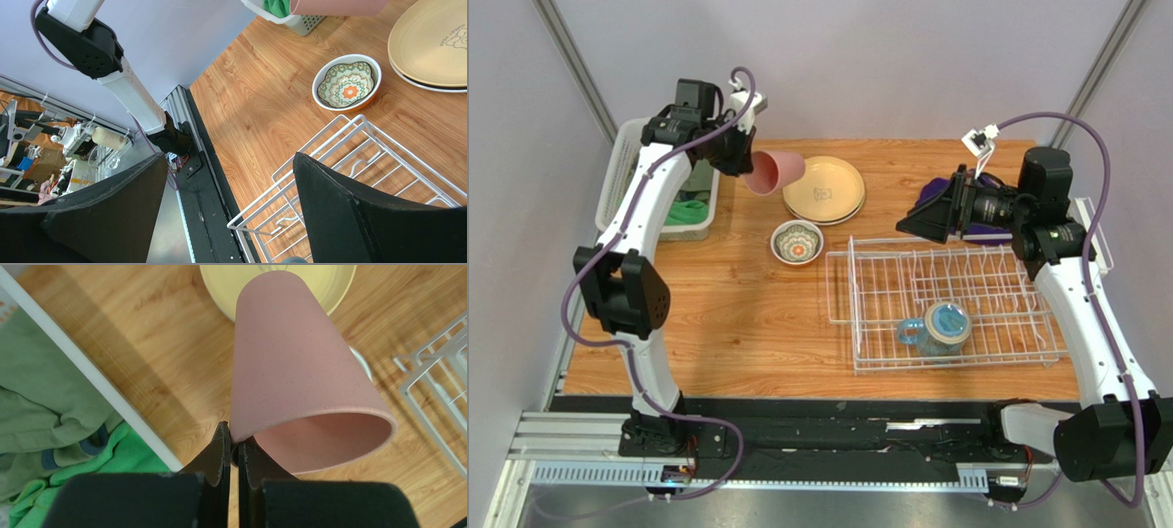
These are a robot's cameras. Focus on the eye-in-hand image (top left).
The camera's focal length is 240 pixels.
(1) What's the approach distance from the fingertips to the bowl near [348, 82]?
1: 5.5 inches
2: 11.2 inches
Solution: 2
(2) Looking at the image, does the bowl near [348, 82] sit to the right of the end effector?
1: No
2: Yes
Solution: 2
